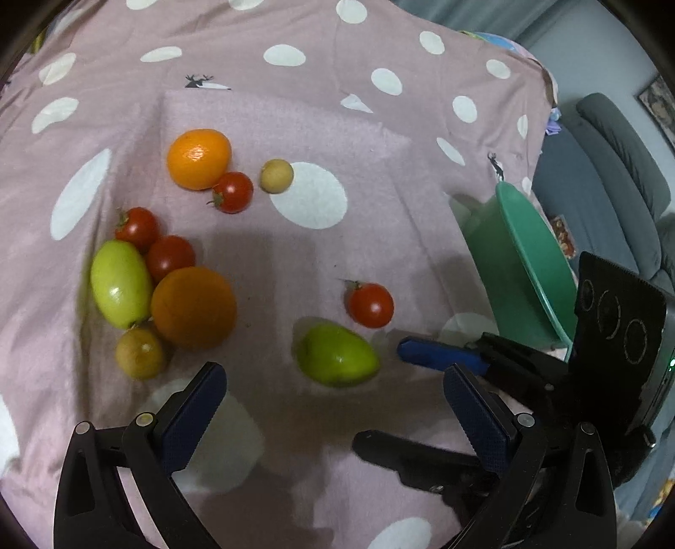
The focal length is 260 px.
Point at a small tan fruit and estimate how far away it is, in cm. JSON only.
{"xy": [276, 175], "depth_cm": 17.3}
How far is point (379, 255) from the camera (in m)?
0.205
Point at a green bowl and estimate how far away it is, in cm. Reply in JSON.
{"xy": [527, 270], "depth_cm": 16.5}
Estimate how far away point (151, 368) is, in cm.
9.7
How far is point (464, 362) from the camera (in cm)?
14.3
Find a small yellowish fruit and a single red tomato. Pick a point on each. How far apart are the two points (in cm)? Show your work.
Small yellowish fruit: pixel (139, 353), depth ≈ 9.3 cm
Single red tomato: pixel (371, 305), depth ≈ 15.9 cm
Difference in the image plane ≈ 11.5 cm
Depth difference = 15.9 − 9.3 = 6.6 cm
Distance = √(difference in the image plane² + depth difference²) = √(11.5² + 6.6²) = 13.3 cm
